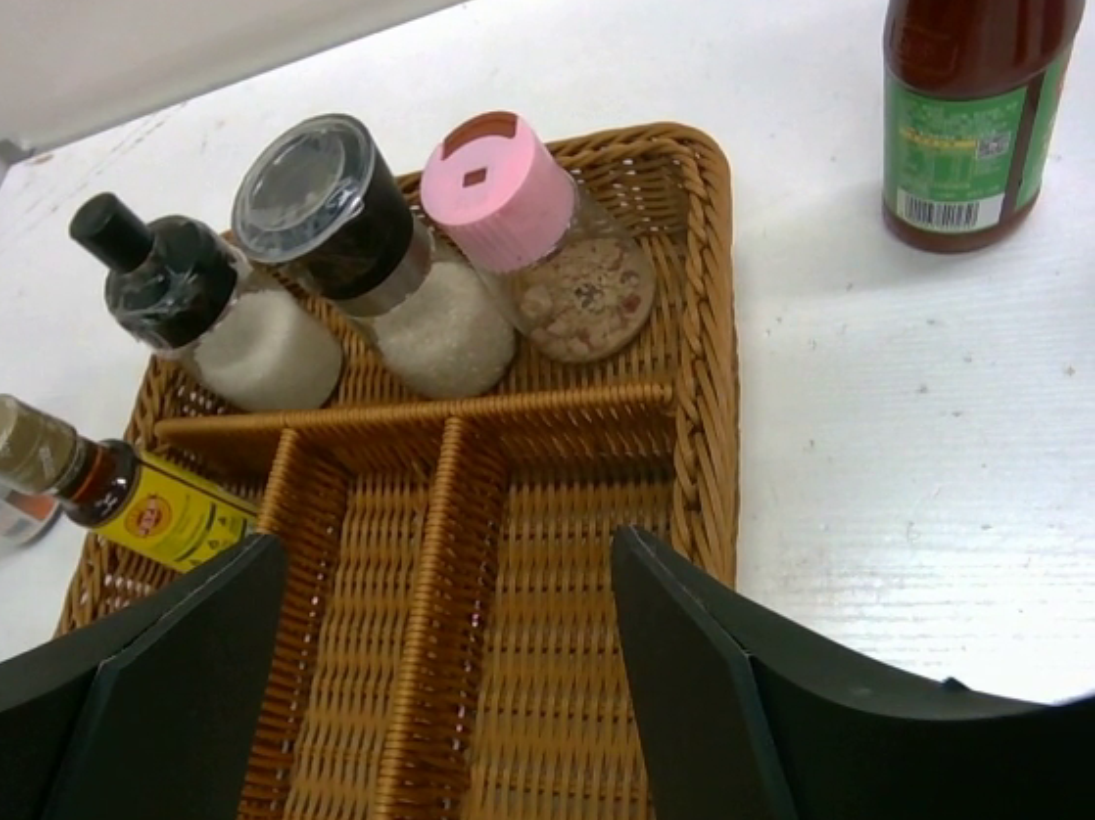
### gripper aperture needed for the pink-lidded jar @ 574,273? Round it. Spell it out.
Two inches

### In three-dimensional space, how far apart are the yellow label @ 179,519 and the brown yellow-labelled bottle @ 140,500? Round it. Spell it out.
One inch

